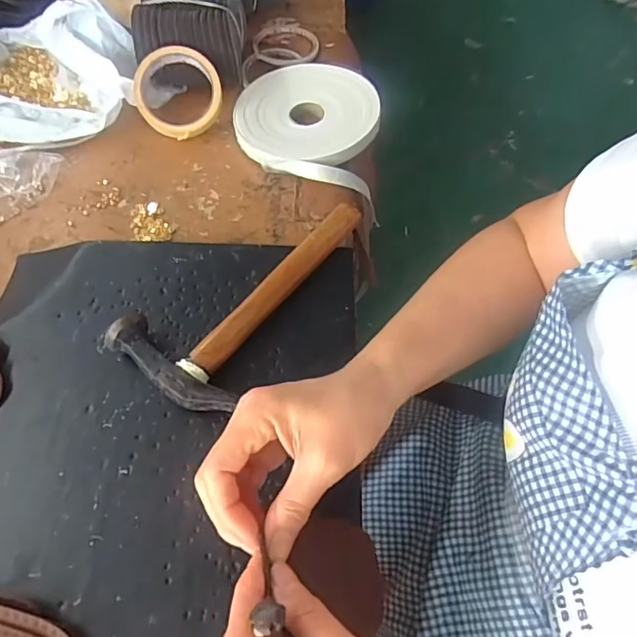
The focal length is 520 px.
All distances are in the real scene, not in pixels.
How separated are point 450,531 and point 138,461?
26.3 cm

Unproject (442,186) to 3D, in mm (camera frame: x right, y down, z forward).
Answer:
(363, -390, 1501)

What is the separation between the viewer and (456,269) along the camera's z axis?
40.4 cm

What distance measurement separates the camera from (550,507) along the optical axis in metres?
0.285

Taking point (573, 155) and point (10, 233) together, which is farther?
point (573, 155)

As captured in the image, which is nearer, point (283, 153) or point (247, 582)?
point (247, 582)

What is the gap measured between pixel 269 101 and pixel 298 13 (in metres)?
0.228

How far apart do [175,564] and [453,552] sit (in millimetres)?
226

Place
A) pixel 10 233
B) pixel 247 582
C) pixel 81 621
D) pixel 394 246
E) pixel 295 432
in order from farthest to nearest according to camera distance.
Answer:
pixel 394 246
pixel 10 233
pixel 81 621
pixel 295 432
pixel 247 582

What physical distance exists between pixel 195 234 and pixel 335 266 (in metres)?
0.146

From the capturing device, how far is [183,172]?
0.550 meters

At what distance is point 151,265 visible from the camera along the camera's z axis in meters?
0.463

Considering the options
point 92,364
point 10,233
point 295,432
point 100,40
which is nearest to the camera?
point 295,432

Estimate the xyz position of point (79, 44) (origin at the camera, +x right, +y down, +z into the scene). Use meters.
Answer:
(-0.273, -0.314, 0.576)

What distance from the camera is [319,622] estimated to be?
0.248 meters

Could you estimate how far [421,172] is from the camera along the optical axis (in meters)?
1.487

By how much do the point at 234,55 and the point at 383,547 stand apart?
54.2 cm

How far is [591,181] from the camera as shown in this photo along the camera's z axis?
33.5cm

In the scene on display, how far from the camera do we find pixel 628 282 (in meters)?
0.280

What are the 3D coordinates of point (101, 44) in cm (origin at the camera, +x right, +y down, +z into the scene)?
(-24.7, -31.3, 57.5)

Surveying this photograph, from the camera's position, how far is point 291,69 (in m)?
0.618

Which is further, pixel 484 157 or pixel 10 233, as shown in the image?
pixel 484 157

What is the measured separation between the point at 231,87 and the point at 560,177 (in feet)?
4.334
